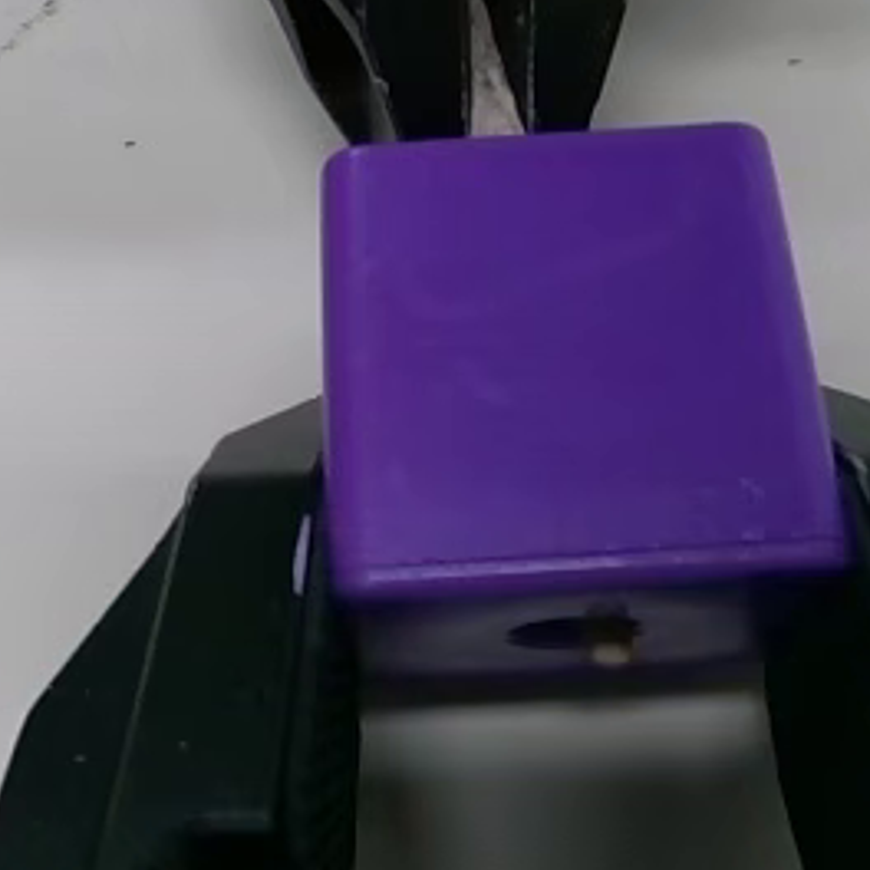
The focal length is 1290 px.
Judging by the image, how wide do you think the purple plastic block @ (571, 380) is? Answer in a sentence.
In reality, the purple plastic block @ (571, 380) is 3 cm wide.

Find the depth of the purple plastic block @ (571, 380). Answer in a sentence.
The depth of the purple plastic block @ (571, 380) is 7 cm.

